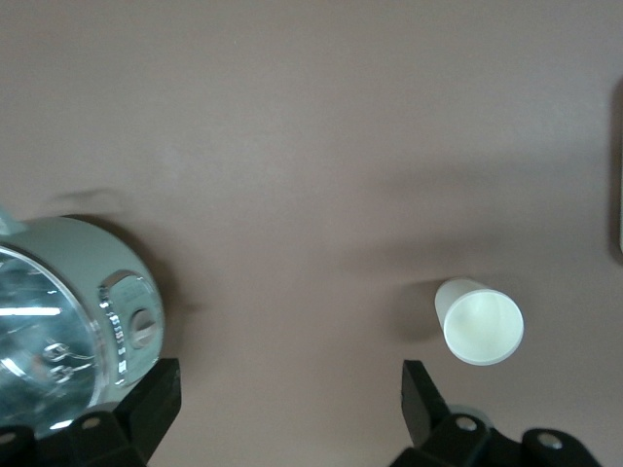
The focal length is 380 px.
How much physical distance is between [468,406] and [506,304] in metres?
0.188

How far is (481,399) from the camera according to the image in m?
0.474

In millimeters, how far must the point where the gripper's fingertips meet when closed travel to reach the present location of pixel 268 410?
378

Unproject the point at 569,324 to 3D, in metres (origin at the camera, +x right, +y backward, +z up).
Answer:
(0.307, -0.449, -0.104)

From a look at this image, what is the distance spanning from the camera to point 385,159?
0.432 m

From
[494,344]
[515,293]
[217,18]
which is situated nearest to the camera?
[494,344]

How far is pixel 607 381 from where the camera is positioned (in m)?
0.457

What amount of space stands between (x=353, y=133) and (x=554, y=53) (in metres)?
0.228

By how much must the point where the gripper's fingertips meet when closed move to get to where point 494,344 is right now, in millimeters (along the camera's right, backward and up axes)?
(187, -206, -44)

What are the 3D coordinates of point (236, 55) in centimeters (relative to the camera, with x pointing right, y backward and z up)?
(-8.9, -42.5, 20.6)

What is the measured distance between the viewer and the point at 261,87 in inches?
16.88

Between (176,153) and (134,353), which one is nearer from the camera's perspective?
(134,353)

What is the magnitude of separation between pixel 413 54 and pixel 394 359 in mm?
359

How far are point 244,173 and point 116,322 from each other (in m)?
0.210

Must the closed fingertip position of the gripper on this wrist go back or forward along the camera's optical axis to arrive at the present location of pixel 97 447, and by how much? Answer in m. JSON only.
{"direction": "back", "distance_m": 0.071}

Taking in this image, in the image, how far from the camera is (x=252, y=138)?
43.9 cm

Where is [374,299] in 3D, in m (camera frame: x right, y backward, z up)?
(0.073, -0.462, -0.075)

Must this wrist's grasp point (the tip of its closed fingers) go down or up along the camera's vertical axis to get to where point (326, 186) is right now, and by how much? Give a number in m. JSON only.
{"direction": "up", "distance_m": 0.122}

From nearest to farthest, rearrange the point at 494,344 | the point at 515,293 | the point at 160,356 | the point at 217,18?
the point at 494,344 → the point at 217,18 → the point at 515,293 → the point at 160,356

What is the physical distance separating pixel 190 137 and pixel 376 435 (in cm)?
44.5

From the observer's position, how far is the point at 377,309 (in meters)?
0.464

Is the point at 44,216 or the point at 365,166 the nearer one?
the point at 365,166

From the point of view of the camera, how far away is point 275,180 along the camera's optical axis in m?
0.446

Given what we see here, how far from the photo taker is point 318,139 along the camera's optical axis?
0.434 m

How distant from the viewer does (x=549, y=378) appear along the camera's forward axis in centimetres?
46.3

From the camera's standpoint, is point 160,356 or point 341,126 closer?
point 341,126

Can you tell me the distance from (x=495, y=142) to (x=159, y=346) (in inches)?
17.78
